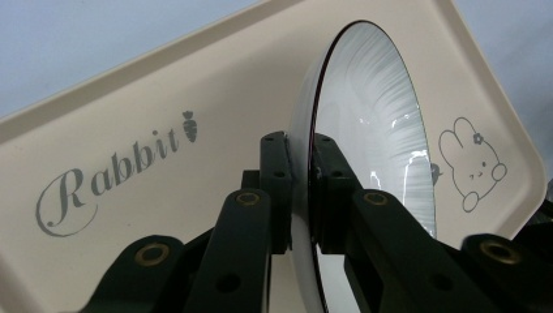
greater camera distance (pixel (208, 187), pixel (244, 197)): pixel (208, 187)
dist pixel (244, 197) to the cream tray near (196, 84): 12.7 cm
range to the cream tray near (196, 84): 18.2 cm
pixel (380, 50) observed depth: 16.8 cm
the white plate near (378, 123) distance from viewpoint: 18.7 cm
pixel (491, 111) to the white plate near (378, 123) dist: 16.0 cm
